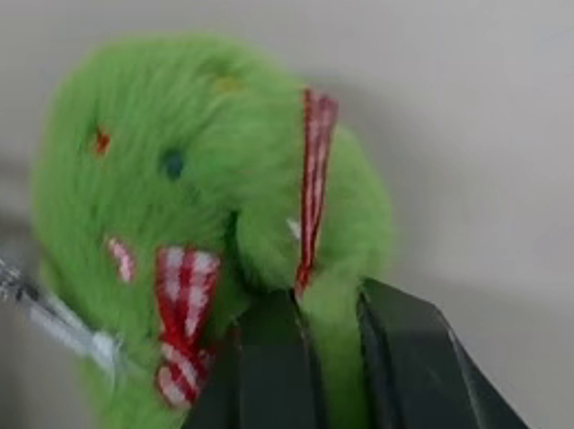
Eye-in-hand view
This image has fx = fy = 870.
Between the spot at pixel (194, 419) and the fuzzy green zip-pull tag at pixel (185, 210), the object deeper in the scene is the fuzzy green zip-pull tag at pixel (185, 210).
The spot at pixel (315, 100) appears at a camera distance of 104 millimetres.
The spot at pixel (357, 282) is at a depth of 96 millimetres.
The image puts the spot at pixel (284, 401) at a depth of 71 millimetres.
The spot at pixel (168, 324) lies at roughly 95 millimetres from the camera.
